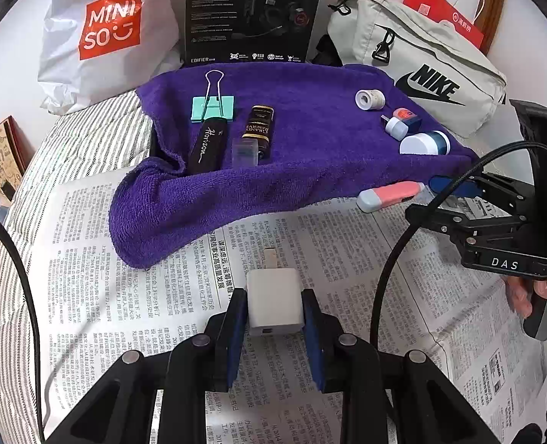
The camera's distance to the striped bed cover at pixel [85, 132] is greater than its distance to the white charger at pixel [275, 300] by 10.2 centimetres.
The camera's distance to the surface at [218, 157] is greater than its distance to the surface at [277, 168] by 3.3 centimetres.
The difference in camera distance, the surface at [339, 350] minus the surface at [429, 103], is -24.1 centimetres.
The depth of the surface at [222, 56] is 31.5 centimetres.
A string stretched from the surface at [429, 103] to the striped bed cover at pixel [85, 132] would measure 53.0 centimetres.
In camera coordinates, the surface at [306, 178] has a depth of 14.5 centimetres.
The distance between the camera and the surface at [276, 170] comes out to 13.6 centimetres.
